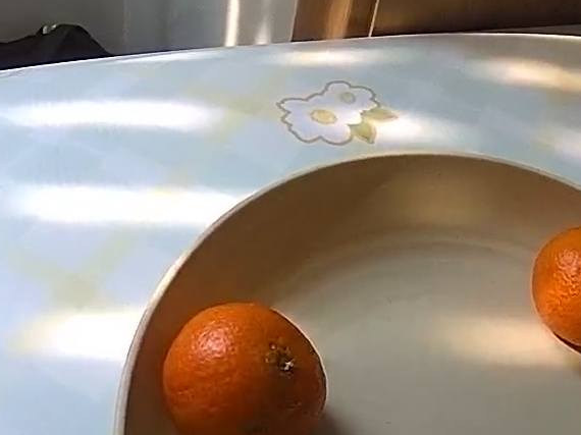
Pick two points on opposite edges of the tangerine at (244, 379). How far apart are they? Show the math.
Real size ≈ 3.9 cm
Endpoints: (162, 379), (324, 379)
Size in pixels = 324 − 162 = 162 px
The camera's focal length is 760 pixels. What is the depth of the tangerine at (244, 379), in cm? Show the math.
Depth = focal length × real size / size in pixels = 760 × 3.9 / 162 = 18.3 cm
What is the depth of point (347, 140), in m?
0.28
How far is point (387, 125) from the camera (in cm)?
28.9
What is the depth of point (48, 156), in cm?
26.3
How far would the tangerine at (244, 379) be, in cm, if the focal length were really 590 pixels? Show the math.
Depth = focal length × real size / size in pixels = 590 × 3.9 / 162 = 14.2 cm
